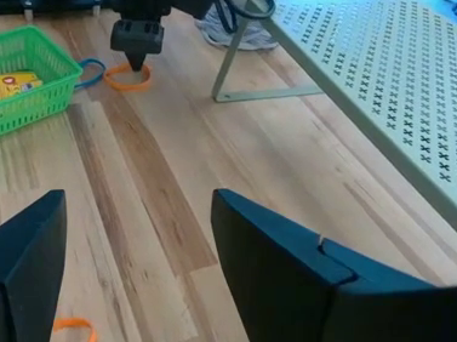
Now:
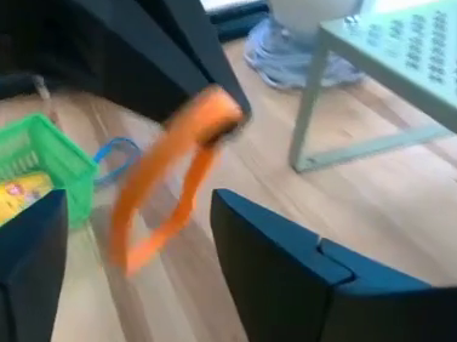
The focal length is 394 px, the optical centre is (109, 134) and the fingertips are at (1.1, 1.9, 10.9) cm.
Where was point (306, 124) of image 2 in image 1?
[226, 71]
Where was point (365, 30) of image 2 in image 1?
[284, 12]
